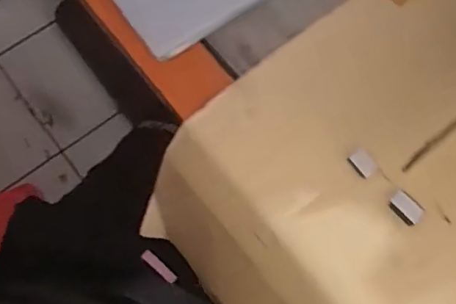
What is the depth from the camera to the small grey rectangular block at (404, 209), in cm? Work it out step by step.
Opposite edges: (393, 195), (420, 221)
True size across the view ≈ 2.5 cm
Apparent size = √((420 − 393)² + (221 − 195)²) = 37 px
Focal length ≈ 550 px
Depth = focal length × true size / apparent size = 550 × 2.5 / 37 = 37.2 cm
